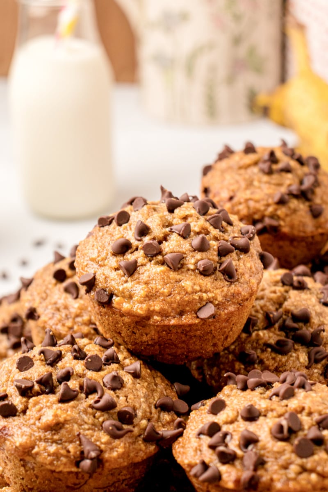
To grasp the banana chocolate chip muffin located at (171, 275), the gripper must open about 64 millimeters.
